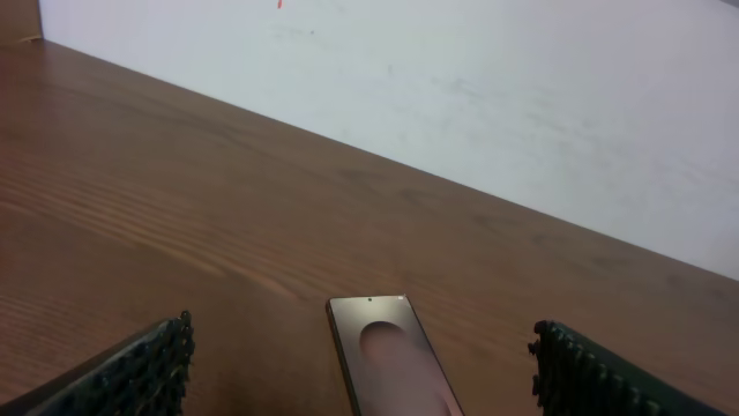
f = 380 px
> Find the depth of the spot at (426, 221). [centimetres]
Roughly 49.0 centimetres.
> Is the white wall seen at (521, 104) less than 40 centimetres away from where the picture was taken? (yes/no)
no
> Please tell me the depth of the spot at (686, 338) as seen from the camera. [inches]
18.1 inches from the camera.
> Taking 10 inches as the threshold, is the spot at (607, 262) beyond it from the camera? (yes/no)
yes
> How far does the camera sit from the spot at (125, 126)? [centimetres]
44.7 centimetres.
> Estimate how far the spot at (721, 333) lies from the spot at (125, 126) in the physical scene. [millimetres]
I get 811 millimetres.
